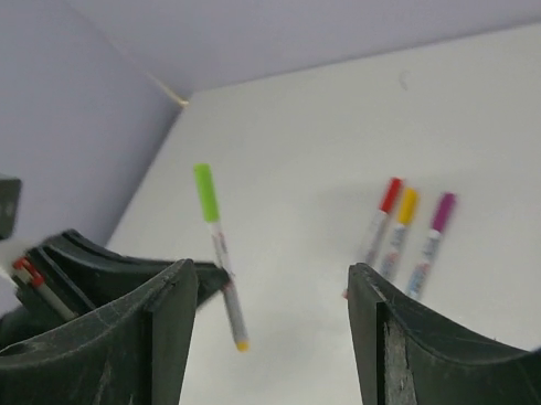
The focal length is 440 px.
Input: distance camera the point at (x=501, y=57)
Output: The camera is separated from the point at (x=501, y=57) by 47.6 cm.
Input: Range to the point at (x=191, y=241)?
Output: Relative to the camera, the point at (x=191, y=241) sits at a depth of 63.4 cm.
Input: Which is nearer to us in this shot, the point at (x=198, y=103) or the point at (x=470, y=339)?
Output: Checking the point at (x=198, y=103) against the point at (x=470, y=339), the one with less depth is the point at (x=470, y=339).
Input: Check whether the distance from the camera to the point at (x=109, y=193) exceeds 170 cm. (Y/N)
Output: N.
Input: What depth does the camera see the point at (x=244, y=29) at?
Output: The estimated depth of the point at (x=244, y=29) from the camera is 67.2 cm.
